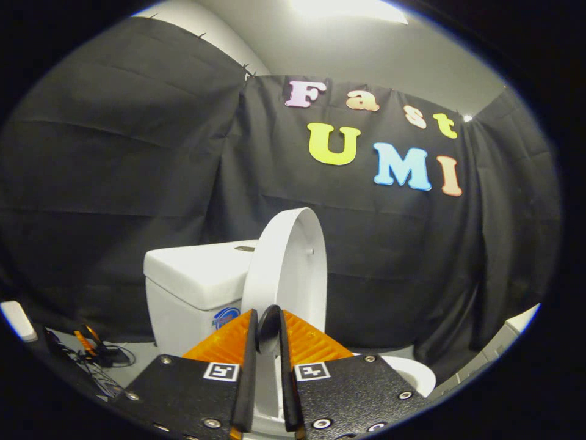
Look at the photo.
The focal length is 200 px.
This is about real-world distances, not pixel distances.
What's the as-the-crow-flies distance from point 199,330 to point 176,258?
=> 98 millimeters
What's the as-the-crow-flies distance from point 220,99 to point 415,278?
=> 1695 millimeters
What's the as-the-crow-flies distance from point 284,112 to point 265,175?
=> 553 millimeters
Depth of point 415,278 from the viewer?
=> 940 millimeters
